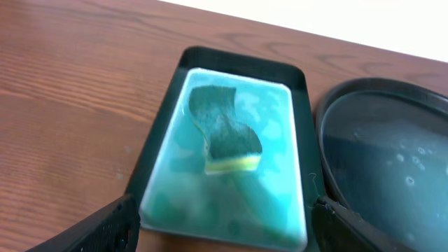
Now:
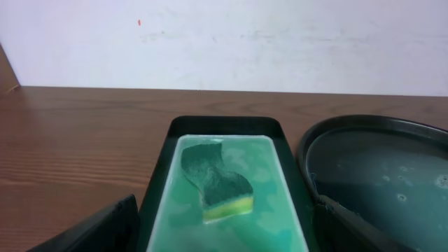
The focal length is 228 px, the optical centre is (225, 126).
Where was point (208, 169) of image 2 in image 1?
[218, 117]
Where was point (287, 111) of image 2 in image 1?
[313, 59]
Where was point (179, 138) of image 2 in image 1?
[189, 71]
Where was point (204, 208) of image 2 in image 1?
[207, 159]
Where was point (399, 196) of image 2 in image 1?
[408, 179]
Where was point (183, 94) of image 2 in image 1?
[198, 15]
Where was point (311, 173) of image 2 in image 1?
[325, 138]
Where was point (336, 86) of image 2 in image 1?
[376, 37]
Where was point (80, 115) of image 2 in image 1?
[78, 21]
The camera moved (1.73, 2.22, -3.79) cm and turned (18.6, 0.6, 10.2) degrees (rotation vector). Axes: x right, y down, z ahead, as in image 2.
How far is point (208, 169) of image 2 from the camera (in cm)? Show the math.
Same point in image 1: (218, 117)
Lens distortion: small
Corrected for the turn = (218, 117) rotated by (-18.6, -0.6, -10.2) degrees = (221, 194)
Parallax in y = 194 - 169 = 25 px
Pixels from centre = 194 - 126 = 68 px
Depth = (focal length * move down - pixels from centre * move ahead) / parallax = (228 * 2.22 - 68 * (-3.79)) / 25 = (506.16 - (-257.72)) / 25 = 763.88 / 25 = 30.6 cm
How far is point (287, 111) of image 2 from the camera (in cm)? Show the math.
Same point in image 1: (313, 59)
Lens distortion: small
Corrected for the turn = (313, 59) rotated by (-18.6, -0.6, -10.2) degrees = (300, 121)
Parallax in x = 300 - 287 = 13 px
Pixels from centre = 300 - 225 = 75 px
Depth = (focal length * move right - pixels from centre * move ahead) / parallax = (228 * 1.73 - 75 * (-3.79)) / 13 = (394.44 - (-284.25)) / 13 = 678.69 / 13 = 52.2 cm
